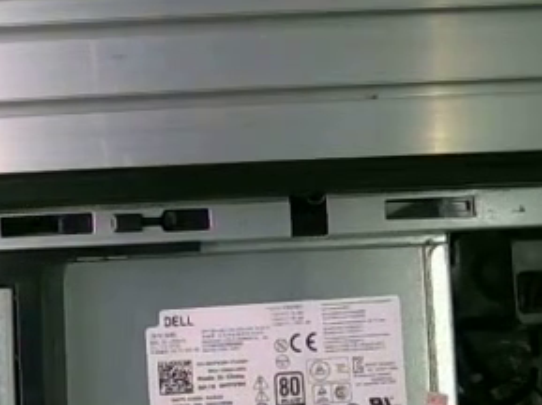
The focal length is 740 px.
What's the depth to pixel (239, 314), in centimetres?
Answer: 22.0 centimetres
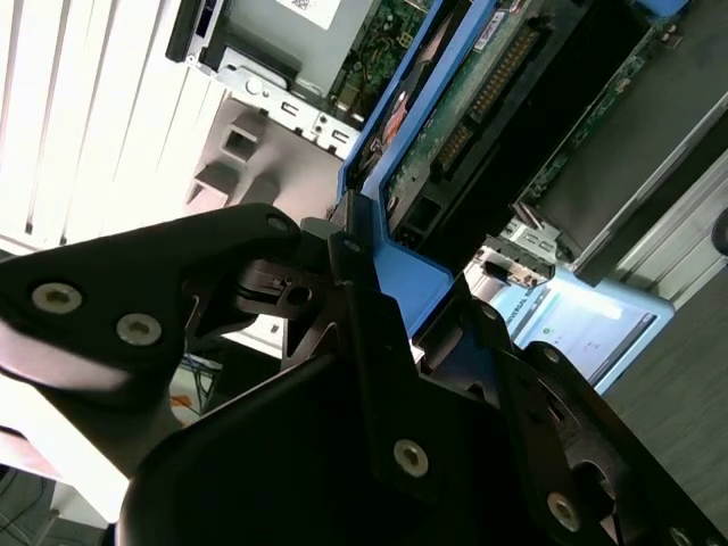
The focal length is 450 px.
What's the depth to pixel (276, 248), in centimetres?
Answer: 10.4 centimetres
